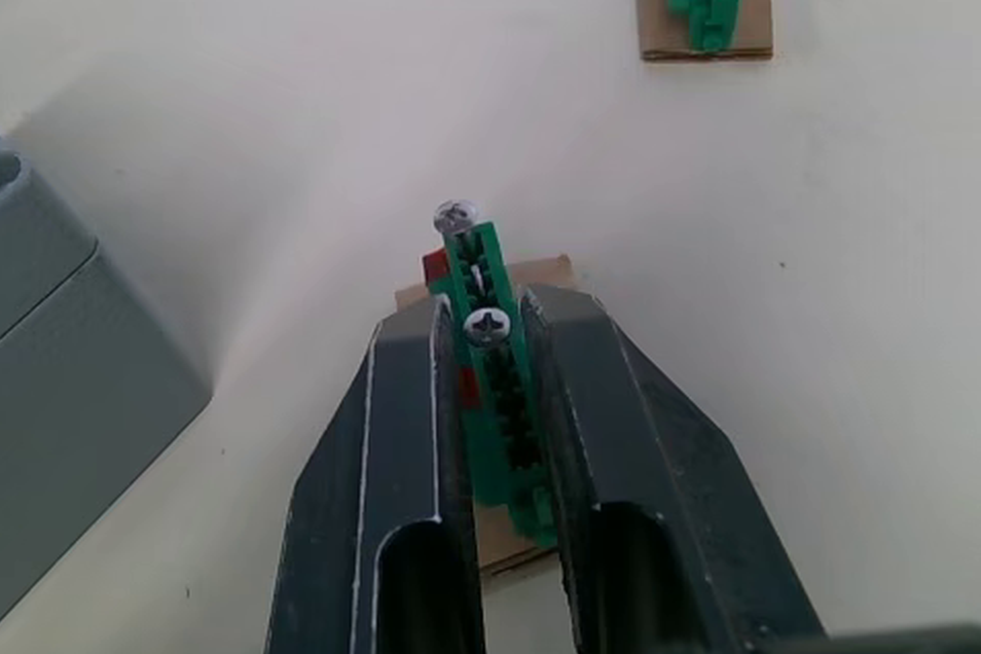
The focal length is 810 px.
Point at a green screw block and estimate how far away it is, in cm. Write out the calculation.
Pixel: (504, 459)
Edge pixels: (459, 235), (526, 534)
Size in the image = sqrt((526 - 459)^2 + (534 - 235)^2) = 306 px
True size: about 4.0 cm
Distance = focal length * true size / size in the image = 810 * 4.0 / 306 = 10.6 cm
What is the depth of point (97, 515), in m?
0.129
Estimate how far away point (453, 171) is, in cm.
15.6
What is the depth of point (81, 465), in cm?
12.0
